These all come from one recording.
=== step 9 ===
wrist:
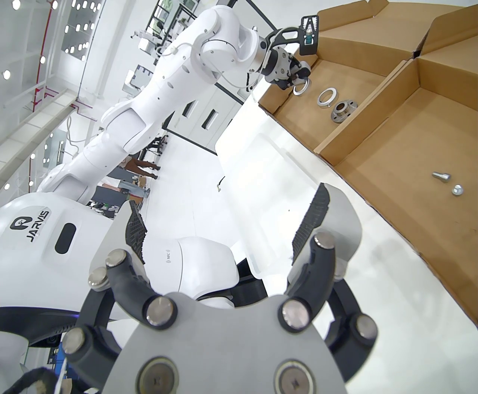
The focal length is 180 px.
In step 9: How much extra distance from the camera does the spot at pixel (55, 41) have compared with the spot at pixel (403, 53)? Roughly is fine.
383 centimeters
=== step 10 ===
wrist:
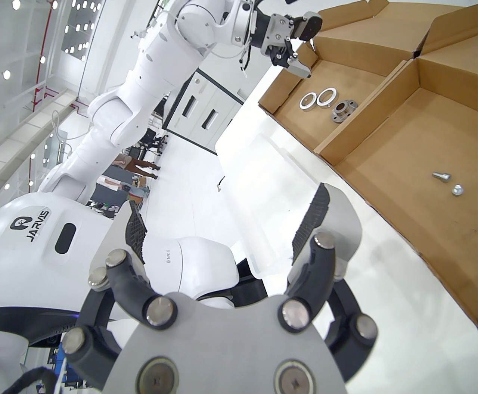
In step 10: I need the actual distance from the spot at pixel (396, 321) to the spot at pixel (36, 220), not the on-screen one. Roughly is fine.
63 centimeters
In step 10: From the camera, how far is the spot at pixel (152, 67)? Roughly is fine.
35 centimeters
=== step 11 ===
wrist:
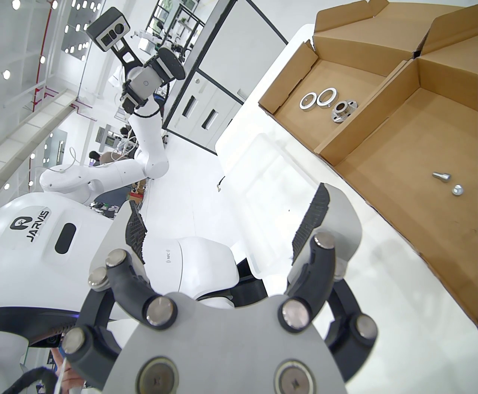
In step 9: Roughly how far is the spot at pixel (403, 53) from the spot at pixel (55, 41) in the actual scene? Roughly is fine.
702 centimeters
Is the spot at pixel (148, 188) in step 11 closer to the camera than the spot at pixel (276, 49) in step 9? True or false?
false
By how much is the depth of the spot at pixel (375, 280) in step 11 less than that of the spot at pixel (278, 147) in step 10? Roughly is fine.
26 centimeters
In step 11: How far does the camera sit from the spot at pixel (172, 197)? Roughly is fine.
342 centimeters
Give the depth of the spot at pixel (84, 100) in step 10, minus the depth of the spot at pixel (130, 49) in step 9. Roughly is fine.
87 centimeters
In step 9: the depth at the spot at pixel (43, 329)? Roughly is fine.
28 centimeters
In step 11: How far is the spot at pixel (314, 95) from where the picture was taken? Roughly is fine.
47 centimeters
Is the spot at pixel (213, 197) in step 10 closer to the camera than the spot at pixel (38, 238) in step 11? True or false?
false
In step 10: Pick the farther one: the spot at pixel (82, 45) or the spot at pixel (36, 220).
the spot at pixel (82, 45)
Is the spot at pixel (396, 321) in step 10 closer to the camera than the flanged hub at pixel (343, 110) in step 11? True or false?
true
